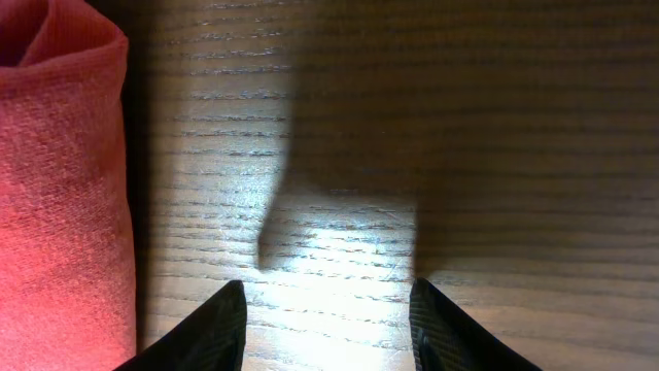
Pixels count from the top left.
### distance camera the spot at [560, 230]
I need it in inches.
4 inches, roughly.

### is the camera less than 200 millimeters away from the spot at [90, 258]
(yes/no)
Yes.

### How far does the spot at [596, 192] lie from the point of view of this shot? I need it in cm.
Depth: 9 centimeters.

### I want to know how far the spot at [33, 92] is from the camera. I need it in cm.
Estimated at 7 centimeters.

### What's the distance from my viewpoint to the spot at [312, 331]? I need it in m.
Estimated at 0.11 meters.

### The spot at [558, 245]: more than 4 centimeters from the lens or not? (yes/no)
Yes.

